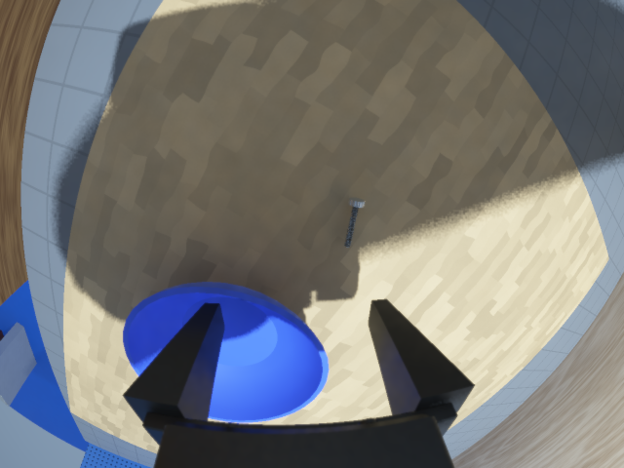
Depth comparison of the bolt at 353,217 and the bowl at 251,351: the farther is the bowl.
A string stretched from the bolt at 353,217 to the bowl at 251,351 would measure 4 in.
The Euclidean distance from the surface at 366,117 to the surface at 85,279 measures 7 in.
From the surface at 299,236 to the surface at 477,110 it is 4 in.
